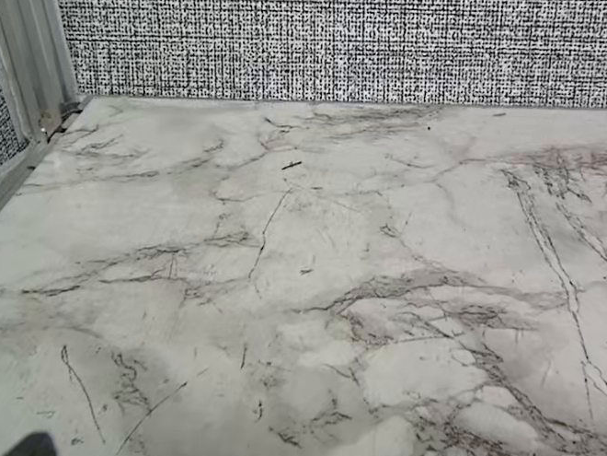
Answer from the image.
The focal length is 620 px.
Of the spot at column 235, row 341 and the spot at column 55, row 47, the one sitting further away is the spot at column 55, row 47.
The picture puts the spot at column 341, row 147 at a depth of 44.4 centimeters.
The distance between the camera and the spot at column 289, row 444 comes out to 28.6 centimeters.
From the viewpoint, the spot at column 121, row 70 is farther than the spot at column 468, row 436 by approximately 26.8 centimeters.
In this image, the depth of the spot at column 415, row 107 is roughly 48.3 centimeters.
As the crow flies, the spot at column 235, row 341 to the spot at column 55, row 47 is 33.5 centimeters.
